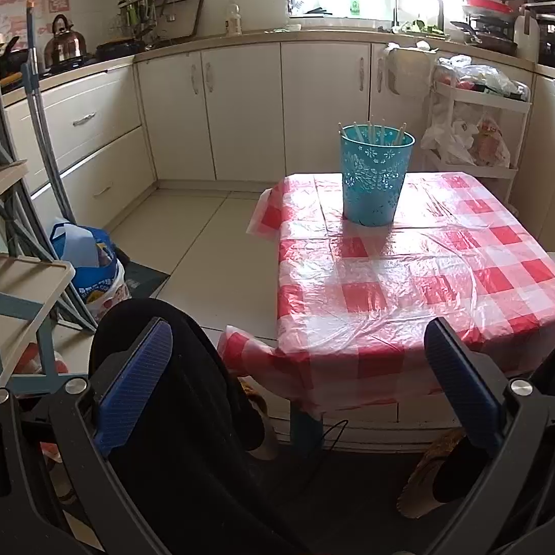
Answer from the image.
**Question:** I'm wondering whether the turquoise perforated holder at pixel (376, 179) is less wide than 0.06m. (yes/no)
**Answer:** No

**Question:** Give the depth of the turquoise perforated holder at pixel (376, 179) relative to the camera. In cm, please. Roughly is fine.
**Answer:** I'd say 50cm.

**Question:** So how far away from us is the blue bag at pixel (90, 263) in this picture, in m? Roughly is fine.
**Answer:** Its depth is about 0.65m.

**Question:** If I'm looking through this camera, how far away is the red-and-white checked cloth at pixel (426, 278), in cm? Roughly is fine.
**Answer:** It's roughly 44cm from the lens.

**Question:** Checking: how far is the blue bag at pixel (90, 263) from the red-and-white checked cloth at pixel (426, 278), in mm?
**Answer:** roughly 740mm

